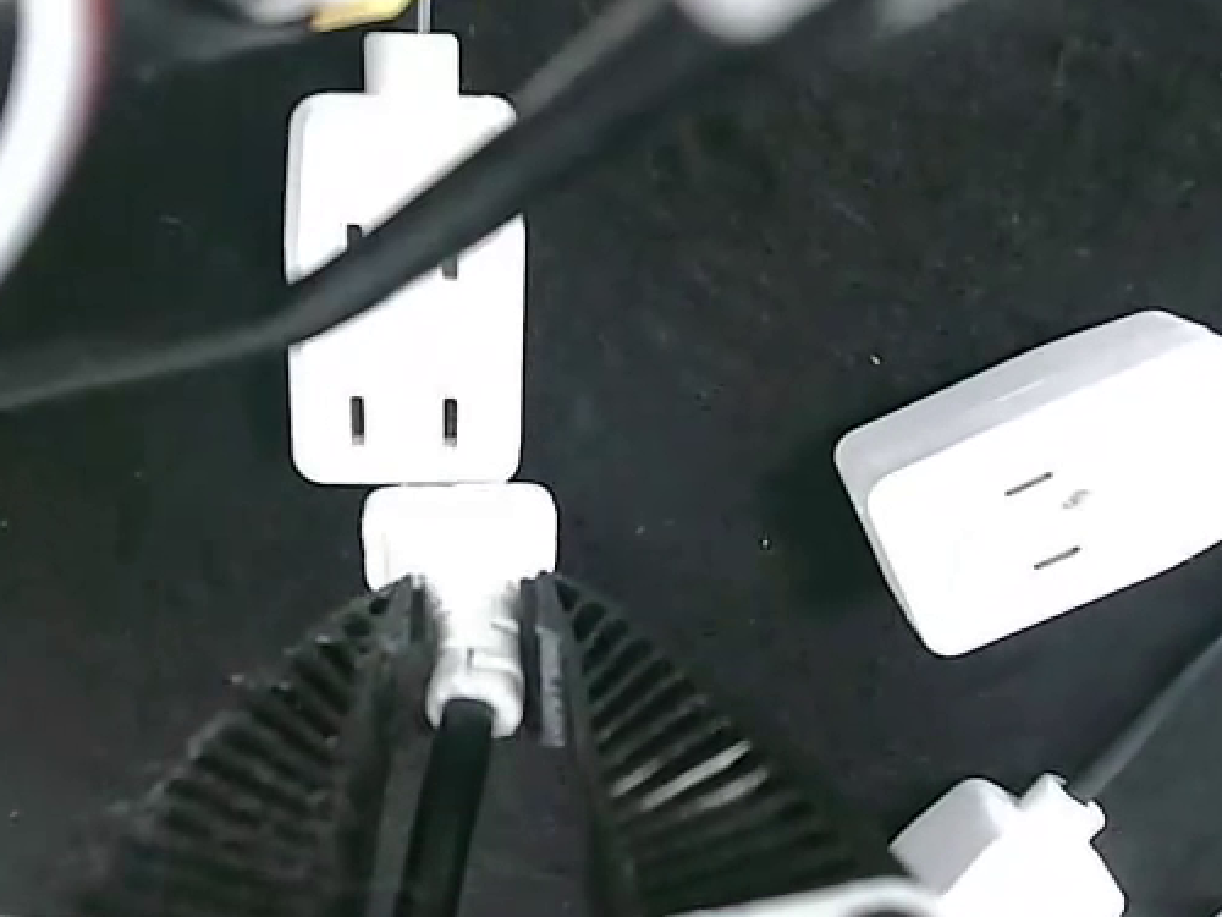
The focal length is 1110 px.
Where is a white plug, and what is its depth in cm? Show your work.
Location: (460, 541)
Edges: (459, 487), (459, 698)
Apparent size = 698 - 487 = 211 px
True size ~ 2.5 cm
Distance from the camera = focal length * true size / apparent size = 1110 * 2.5 / 211 = 13.2 cm
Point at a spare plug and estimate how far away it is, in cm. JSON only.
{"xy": [1008, 876], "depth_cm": 18.1}
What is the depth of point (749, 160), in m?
0.143
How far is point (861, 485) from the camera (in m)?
0.147
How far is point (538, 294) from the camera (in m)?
0.152
